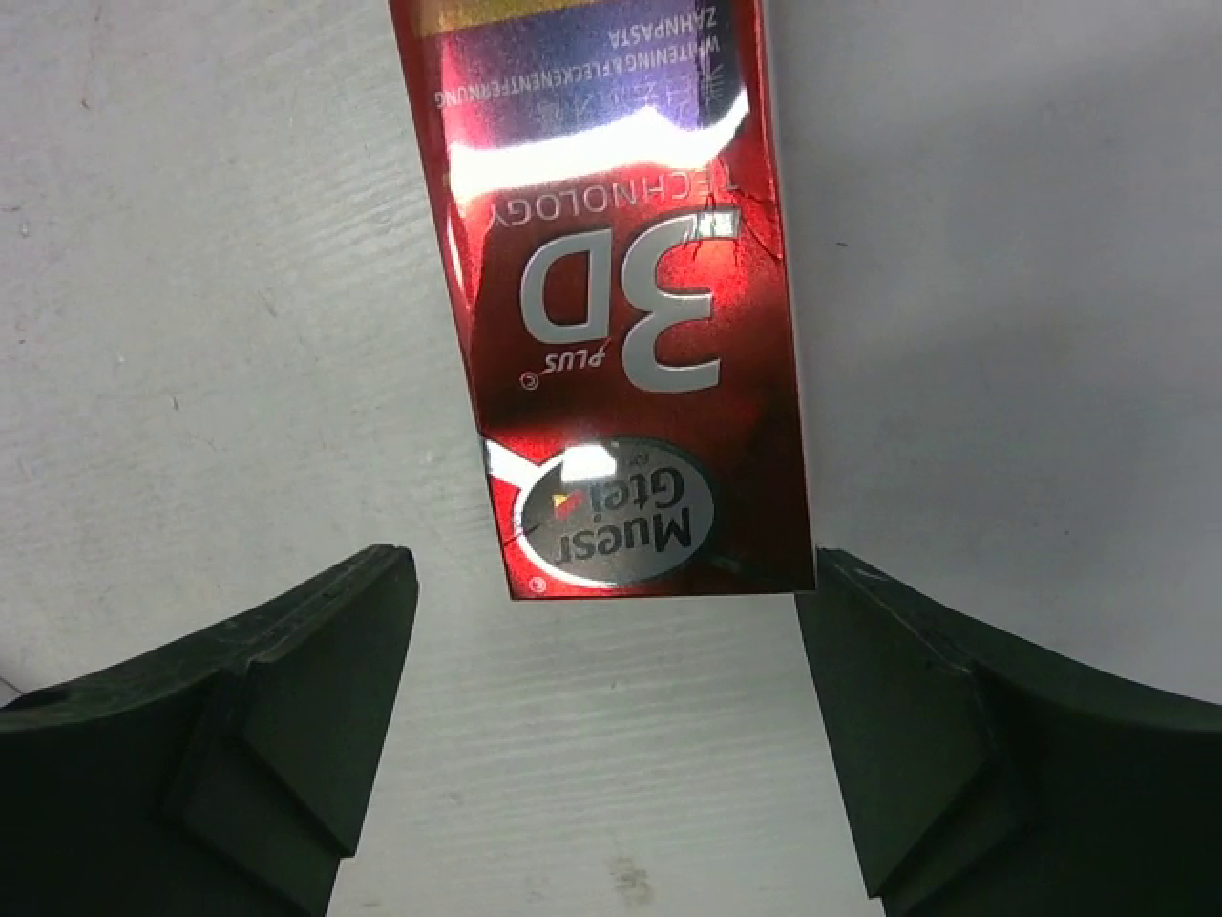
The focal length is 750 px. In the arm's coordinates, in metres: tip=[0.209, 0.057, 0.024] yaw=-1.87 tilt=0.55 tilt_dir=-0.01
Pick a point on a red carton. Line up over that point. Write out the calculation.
Red carton: at (596, 132)
Where the gripper would land: (592, 550)
Offset right in the picture ~ 0.005 m
Offset up in the picture ~ 0.076 m
Picture right, in the arm's axes = (cos(yaw), sin(yaw)) = (cos(-1.87), sin(-1.87)) = (-0.295, -0.956)
Picture up, in the arm's axes = (-sin(yaw), cos(yaw)) = (0.956, -0.295)
Move = offset right * picture right + offset up * picture up = 0.005 * (-0.295, -0.956) + 0.076 * (0.956, -0.295) = (0.071, -0.027) m
New position = tip + move = (0.209, 0.057) + (0.071, -0.027) = (0.280, 0.030) m
Distance to move = sqrt(0.071**2 + (-0.027)**2) = 0.076 m
Lined up to begin with (within 0.02 m)? 0.076 >= 0.02, so no
